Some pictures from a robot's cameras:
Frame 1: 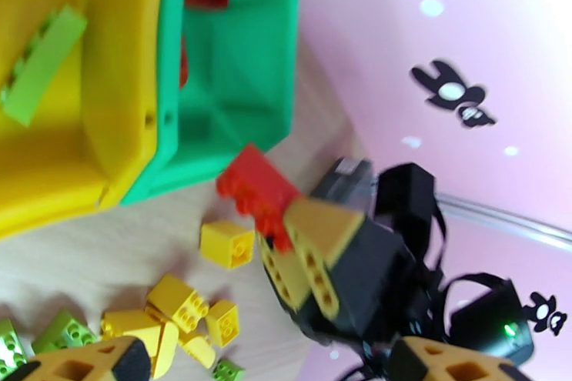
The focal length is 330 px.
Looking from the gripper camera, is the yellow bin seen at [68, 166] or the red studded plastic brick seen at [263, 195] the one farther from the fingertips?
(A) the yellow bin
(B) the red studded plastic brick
(A) the yellow bin
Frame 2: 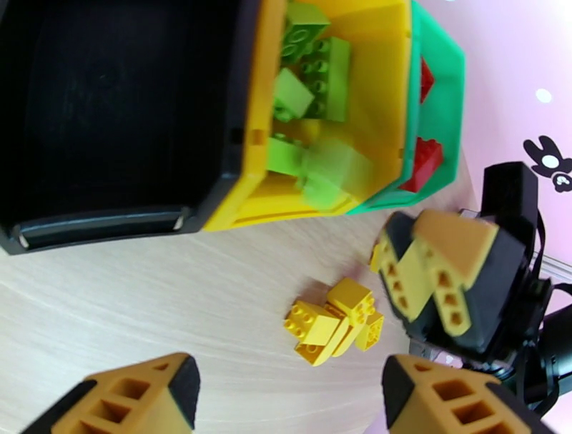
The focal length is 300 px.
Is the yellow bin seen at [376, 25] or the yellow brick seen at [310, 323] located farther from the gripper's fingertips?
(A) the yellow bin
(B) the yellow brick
(A) the yellow bin
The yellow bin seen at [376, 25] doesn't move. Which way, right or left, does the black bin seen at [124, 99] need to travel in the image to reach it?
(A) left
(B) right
(B) right
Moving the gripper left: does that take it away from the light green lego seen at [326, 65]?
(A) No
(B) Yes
(B) Yes
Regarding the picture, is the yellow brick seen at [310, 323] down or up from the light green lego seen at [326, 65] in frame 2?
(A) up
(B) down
(B) down
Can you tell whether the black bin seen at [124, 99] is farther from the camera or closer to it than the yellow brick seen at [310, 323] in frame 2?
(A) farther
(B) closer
(B) closer
